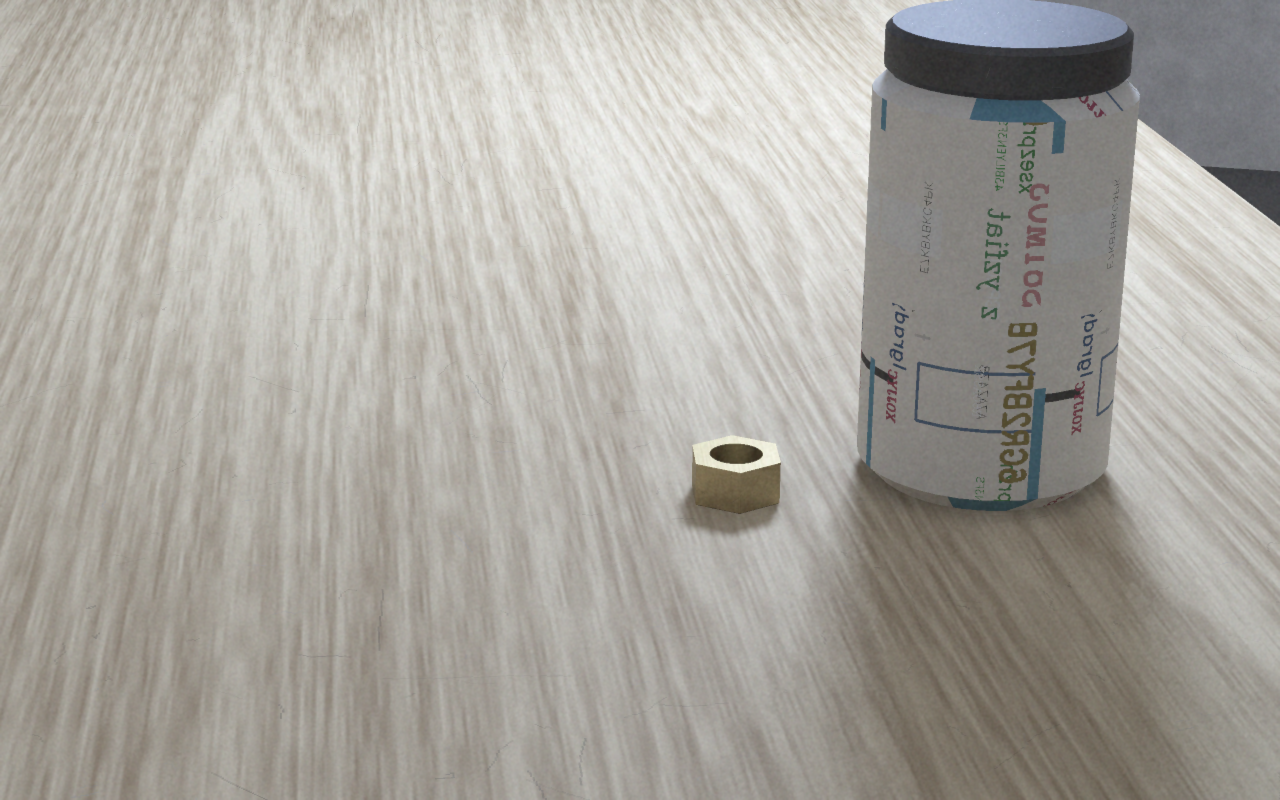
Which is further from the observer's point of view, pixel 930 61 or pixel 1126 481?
pixel 1126 481

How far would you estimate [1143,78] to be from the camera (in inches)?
136.84

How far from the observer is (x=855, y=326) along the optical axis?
0.84 meters

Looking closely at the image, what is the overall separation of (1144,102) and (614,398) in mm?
2860

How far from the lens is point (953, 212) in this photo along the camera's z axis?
2.142ft

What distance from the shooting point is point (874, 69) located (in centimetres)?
122.8

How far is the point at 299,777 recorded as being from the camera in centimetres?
54.3

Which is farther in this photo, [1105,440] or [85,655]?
[1105,440]

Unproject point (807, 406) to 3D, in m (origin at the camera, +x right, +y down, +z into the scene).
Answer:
(0.056, 0.002, 0.768)

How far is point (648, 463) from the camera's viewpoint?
722mm

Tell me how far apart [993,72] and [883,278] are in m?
0.07

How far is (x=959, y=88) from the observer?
643 millimetres

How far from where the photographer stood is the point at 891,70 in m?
0.66

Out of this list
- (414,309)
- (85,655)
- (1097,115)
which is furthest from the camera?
(414,309)

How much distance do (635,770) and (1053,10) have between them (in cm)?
27.7

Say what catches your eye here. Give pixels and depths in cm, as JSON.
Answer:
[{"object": "jar", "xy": [995, 250], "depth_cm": 65.3}]

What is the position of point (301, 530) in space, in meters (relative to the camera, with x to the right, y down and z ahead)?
(-0.100, 0.039, 0.673)

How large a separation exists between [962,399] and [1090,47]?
0.11 m
